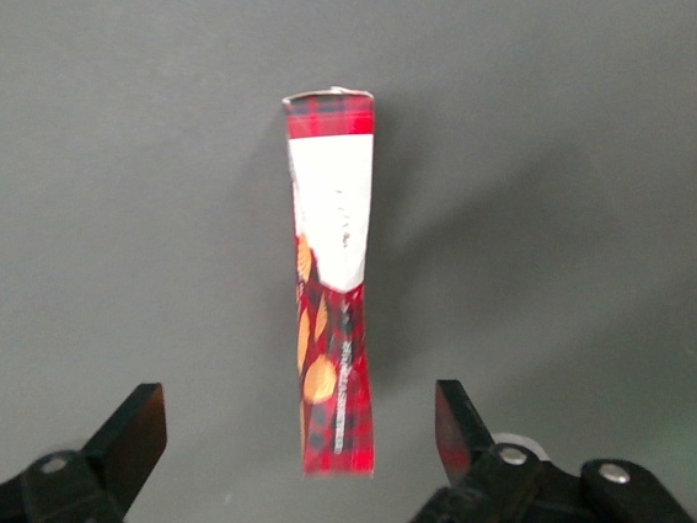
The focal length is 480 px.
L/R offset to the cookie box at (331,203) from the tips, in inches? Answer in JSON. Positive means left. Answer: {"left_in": -0.5}
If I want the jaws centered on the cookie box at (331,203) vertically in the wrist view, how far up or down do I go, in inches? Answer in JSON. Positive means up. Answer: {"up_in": 2.2}
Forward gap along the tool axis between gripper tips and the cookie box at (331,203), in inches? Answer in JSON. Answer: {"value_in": 2.6}
